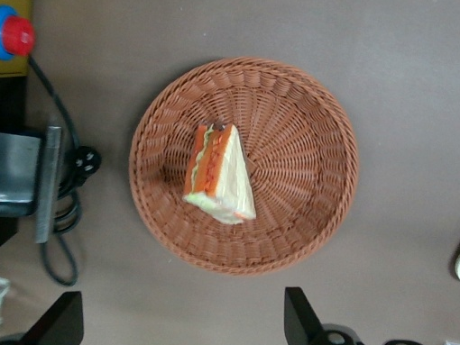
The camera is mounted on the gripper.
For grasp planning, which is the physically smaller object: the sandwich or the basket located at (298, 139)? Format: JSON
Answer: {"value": "sandwich"}
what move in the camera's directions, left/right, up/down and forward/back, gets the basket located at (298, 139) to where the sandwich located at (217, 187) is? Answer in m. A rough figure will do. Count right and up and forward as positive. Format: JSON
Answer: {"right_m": -0.10, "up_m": -0.06, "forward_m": -0.11}
